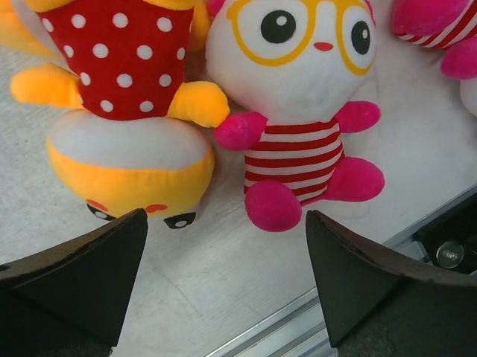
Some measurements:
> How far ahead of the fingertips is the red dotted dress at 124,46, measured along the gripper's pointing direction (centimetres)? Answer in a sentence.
Along the tool axis, the red dotted dress at 124,46 sits beyond the tool tip by 8.1 centimetres.
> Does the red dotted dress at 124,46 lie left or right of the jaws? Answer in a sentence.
To grasp the red dotted dress at 124,46, the jaws have to slide left.
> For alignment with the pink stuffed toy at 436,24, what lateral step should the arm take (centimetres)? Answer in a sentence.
The TCP must translate sideways to align with the pink stuffed toy at 436,24, by 15.1 centimetres right.
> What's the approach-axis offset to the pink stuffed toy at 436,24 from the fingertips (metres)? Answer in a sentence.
Projected onto the approach axis, the distance from the fingertips to the pink stuffed toy at 436,24 comes to 0.148 metres.
